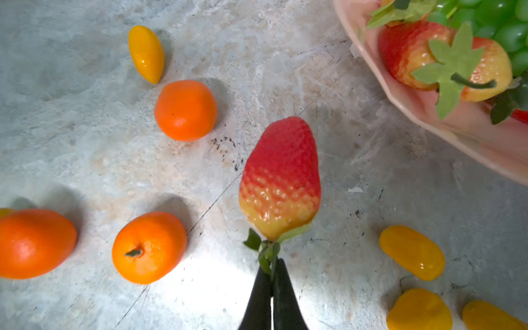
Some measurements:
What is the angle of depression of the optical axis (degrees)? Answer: 83 degrees
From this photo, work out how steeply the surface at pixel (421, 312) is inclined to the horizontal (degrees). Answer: 11 degrees
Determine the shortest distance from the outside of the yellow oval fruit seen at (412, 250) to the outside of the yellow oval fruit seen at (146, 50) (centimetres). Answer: 19.9 cm
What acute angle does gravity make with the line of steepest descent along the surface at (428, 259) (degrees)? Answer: 88 degrees
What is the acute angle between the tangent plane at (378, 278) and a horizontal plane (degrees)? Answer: 0 degrees
